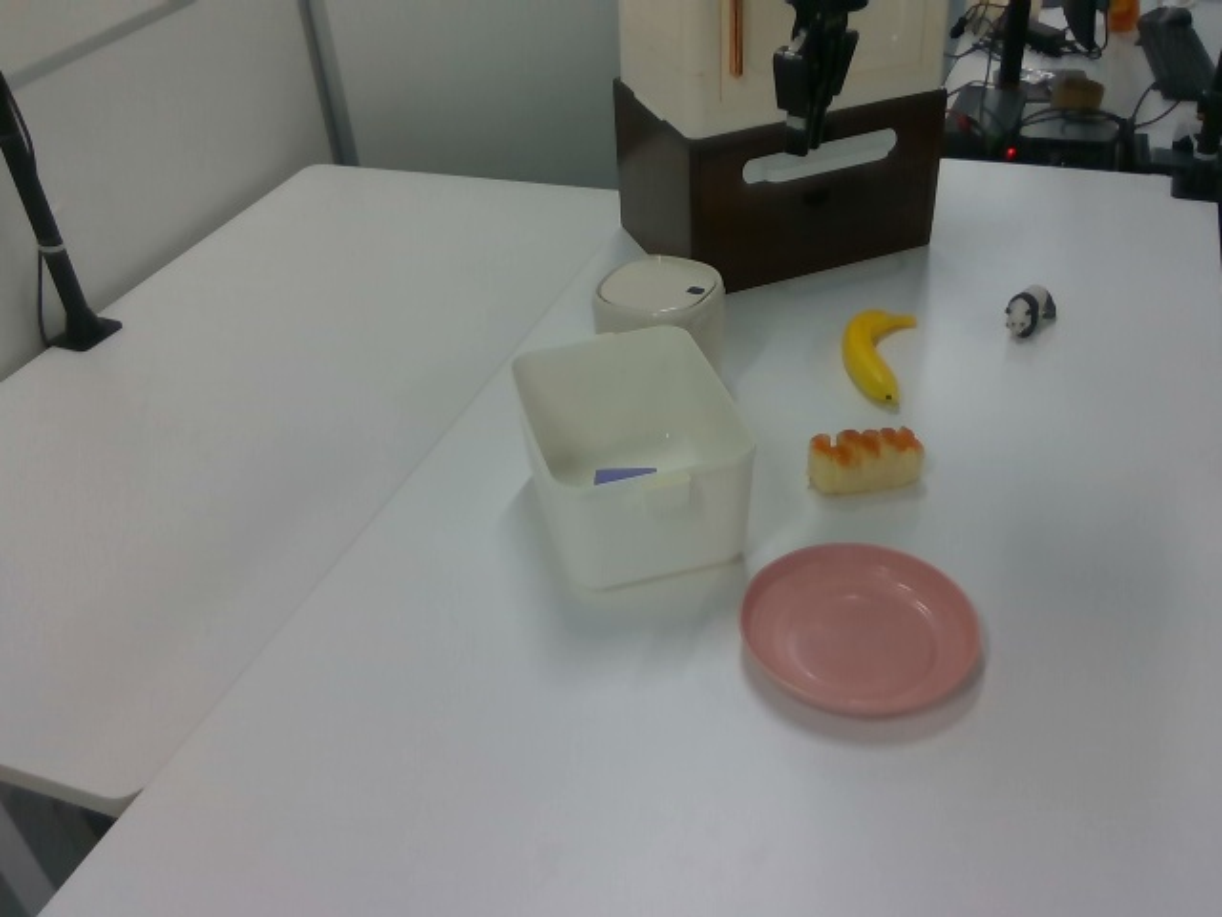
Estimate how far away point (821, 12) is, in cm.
97.4
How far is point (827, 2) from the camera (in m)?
0.970
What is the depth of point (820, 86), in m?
1.017
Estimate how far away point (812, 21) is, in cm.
98.0
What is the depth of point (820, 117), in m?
1.065
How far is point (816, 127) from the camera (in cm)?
107.1
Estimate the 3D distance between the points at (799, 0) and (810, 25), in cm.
2.2
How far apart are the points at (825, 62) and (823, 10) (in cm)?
4.8
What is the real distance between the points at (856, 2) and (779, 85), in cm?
8.9
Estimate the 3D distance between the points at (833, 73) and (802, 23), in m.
0.069
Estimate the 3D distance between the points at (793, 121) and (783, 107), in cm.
2.1
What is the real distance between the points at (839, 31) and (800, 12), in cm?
5.6
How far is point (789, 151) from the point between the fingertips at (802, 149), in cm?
1.8
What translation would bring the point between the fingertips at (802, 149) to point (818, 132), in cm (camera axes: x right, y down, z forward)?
1.4, -1.5, -0.3
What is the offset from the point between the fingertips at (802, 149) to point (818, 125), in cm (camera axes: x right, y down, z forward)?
1.3, -2.1, -0.6
